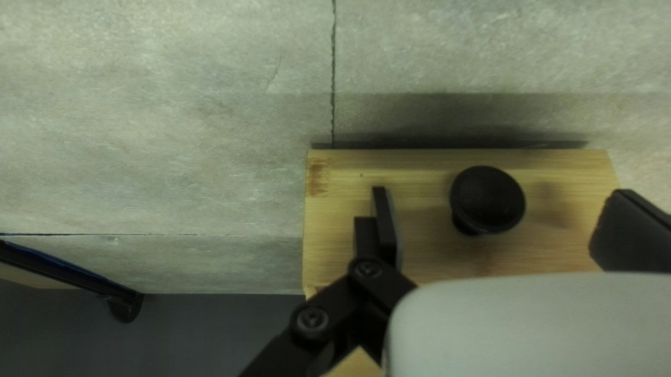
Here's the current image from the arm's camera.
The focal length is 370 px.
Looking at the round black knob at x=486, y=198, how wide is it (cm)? 3.2
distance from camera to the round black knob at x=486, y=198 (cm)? 16.3
